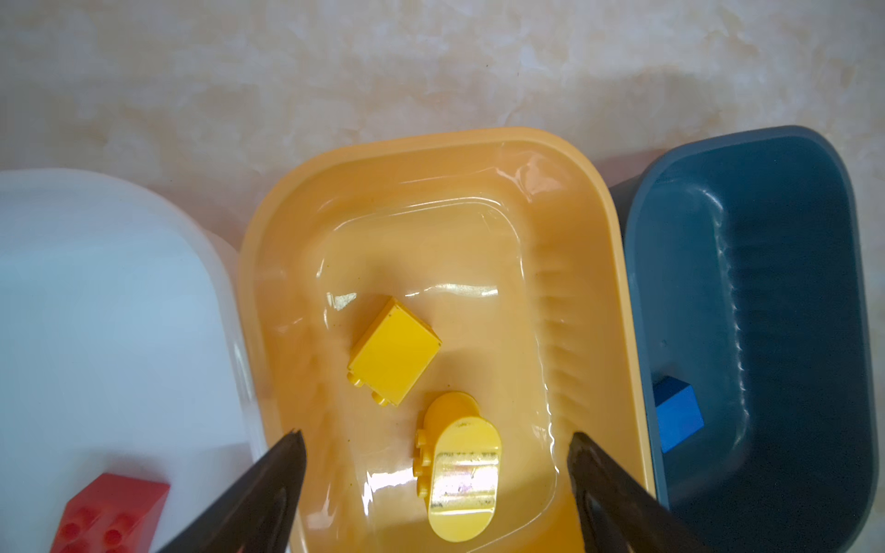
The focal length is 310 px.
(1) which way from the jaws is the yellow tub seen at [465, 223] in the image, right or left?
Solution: Right.
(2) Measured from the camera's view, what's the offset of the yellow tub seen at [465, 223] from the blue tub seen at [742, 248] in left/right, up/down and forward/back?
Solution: Left: 0.212 m, up: 0.012 m, back: 0.038 m.
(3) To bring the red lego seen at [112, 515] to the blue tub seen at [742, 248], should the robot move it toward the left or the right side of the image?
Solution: Right.
